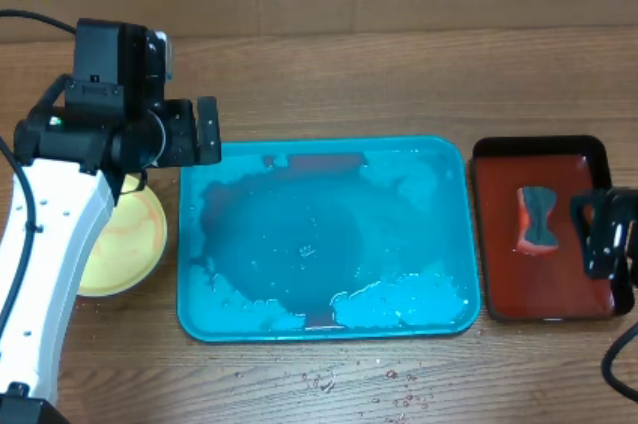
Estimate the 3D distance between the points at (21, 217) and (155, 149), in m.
0.198
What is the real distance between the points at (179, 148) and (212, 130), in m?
0.040
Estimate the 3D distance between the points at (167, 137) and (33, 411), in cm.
34.7
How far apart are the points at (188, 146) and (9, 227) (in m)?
0.250
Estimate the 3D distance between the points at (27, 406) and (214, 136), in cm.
37.4
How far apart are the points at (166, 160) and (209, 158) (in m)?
0.045
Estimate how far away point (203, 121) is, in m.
0.704
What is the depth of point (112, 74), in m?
0.563
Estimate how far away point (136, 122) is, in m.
0.613
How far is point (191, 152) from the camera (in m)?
0.692
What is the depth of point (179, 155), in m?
0.695
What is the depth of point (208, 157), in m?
0.711
